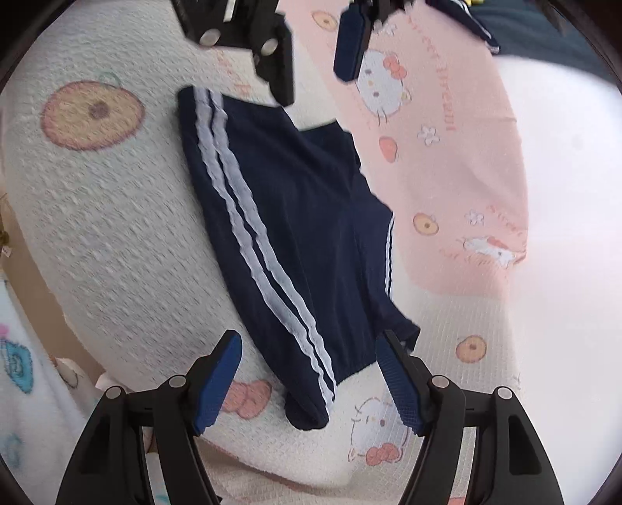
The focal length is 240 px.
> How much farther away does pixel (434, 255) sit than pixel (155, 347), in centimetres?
~41.4 centimetres
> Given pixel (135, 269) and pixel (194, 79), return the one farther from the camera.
Pixel (194, 79)
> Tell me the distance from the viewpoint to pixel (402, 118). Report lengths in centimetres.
~47.3 centimetres
